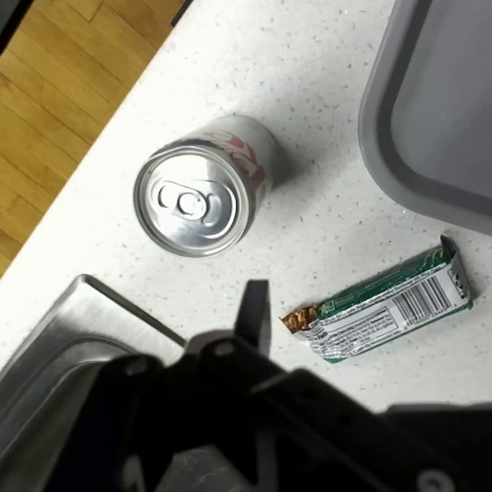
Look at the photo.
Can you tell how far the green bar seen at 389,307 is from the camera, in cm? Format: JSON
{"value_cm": 33.0}
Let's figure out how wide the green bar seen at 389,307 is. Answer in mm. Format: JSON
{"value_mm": 45}
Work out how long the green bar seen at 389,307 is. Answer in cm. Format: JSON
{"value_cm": 12.0}
